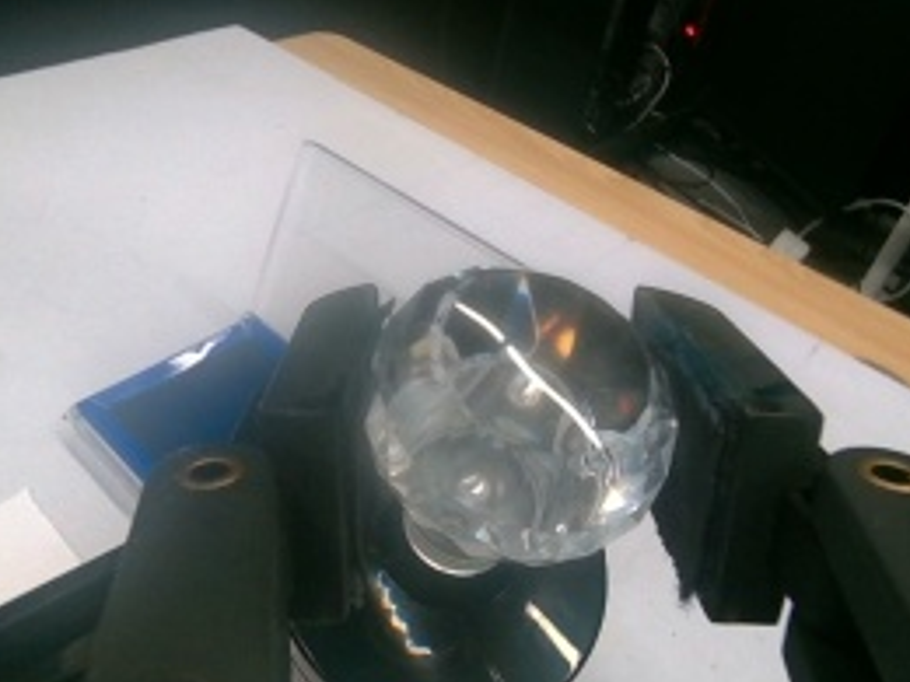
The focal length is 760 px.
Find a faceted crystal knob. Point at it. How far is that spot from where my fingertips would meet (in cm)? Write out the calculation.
Where the fingertips would meet: pixel (503, 372), depth ≈ 11.2 cm
Faceted crystal knob: pixel (519, 410), depth ≈ 8.3 cm
Ahead = object depth − fingertip depth = 8.3 − 11.2 = -2.9 cm
Right of the fingertips ≈ -0.1 cm
Down from the fingertips ≈ 0.2 cm
Straight-line distance = √(ahead² + right² + down²) = √((-2.9)² + (-0.1)² + 0.2²) = 2.9 cm
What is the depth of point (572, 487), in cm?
8.1
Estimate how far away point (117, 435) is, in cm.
28.2
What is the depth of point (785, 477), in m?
0.076
